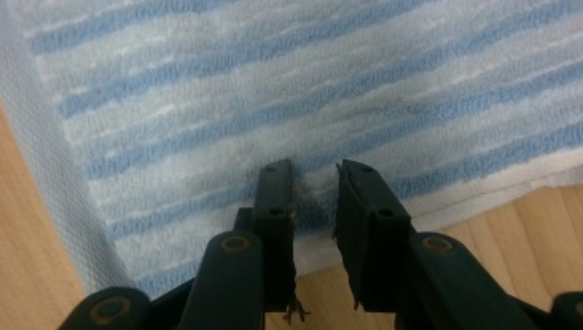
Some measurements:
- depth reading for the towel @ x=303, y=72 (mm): 116
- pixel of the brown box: Brown box not found.
